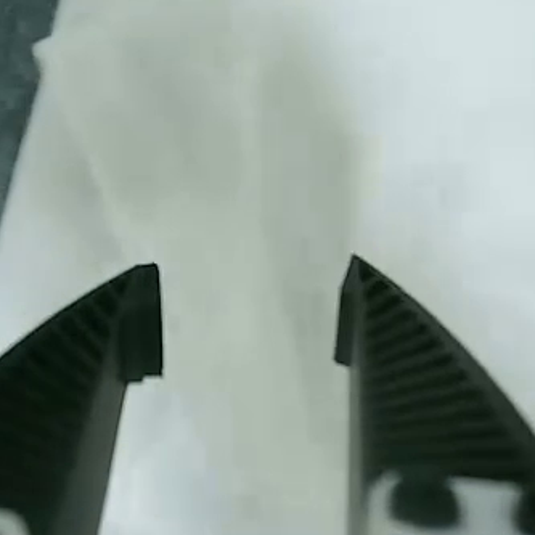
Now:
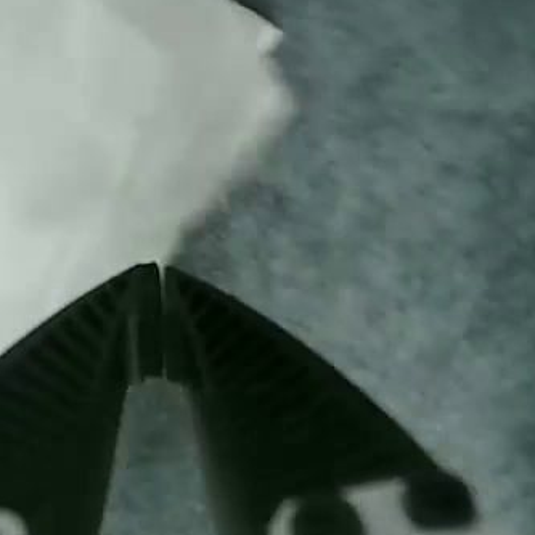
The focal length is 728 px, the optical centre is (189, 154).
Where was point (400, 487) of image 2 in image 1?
on the gripper
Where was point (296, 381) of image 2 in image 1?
on the gripper
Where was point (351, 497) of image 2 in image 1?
on the gripper
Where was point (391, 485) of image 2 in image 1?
on the gripper
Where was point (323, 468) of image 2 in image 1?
on the gripper
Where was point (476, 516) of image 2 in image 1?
on the gripper
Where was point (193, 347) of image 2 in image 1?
on the gripper
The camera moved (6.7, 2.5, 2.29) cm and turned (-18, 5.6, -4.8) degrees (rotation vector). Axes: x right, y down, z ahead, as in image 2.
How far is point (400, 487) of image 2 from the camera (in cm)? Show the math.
In image 1: it moves with the camera, so can't triangulate
Estimated depth ≈ 7.7 cm
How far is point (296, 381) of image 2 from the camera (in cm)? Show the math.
In image 1: it moves with the camera, so can't triangulate
Estimated depth ≈ 9.9 cm
